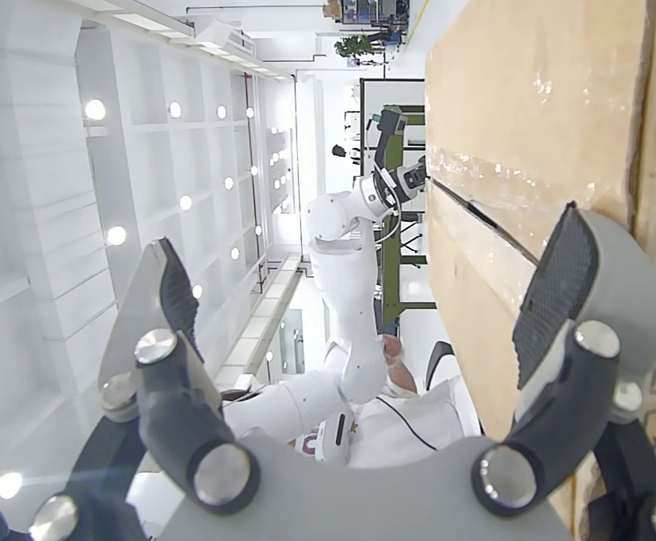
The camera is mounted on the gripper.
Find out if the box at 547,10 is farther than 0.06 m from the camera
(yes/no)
yes

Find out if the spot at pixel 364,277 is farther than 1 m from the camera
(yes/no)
no

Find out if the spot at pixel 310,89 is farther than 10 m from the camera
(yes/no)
no

